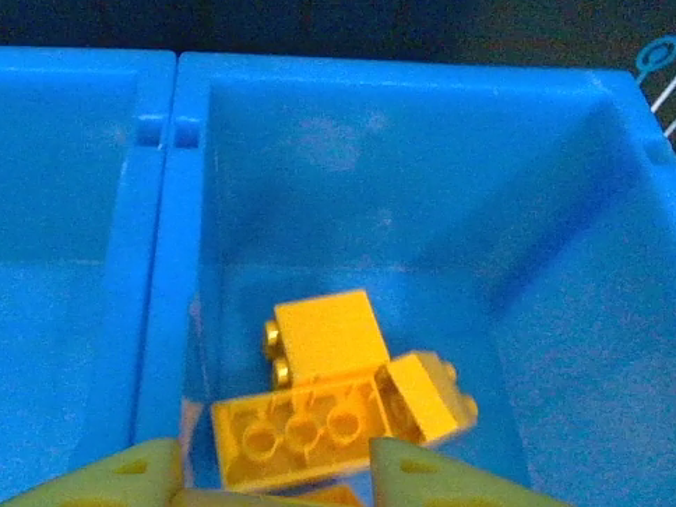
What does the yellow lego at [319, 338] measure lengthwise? around 0.047 m
